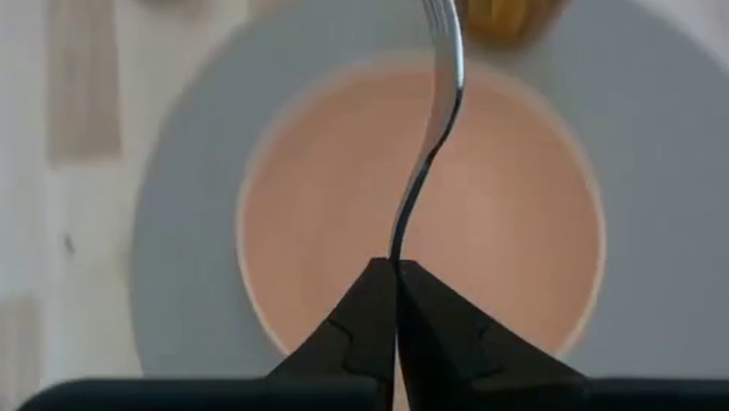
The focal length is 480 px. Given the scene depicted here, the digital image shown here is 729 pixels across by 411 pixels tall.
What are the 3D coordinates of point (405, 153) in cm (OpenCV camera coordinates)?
(2.3, -3.0, 28.0)

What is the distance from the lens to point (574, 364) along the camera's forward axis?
0.269 m

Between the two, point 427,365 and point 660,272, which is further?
point 660,272

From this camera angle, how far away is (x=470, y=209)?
269mm

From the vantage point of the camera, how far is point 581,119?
0.301m

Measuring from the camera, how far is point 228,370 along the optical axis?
0.850 ft

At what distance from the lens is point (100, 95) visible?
29.7 cm

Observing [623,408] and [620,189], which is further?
[620,189]

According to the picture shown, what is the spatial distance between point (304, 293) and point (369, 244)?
0.046m

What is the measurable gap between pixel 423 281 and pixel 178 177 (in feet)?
0.747

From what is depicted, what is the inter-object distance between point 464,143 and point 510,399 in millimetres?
232

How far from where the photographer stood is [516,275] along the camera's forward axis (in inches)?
9.86

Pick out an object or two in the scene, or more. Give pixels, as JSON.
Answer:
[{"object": "fork", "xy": [437, 82]}]

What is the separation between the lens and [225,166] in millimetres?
286

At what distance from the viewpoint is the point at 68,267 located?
0.891 ft

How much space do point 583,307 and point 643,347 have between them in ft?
0.307

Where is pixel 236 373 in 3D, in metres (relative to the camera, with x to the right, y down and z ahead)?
(-0.069, 0.090, 0.259)

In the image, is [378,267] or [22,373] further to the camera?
[22,373]
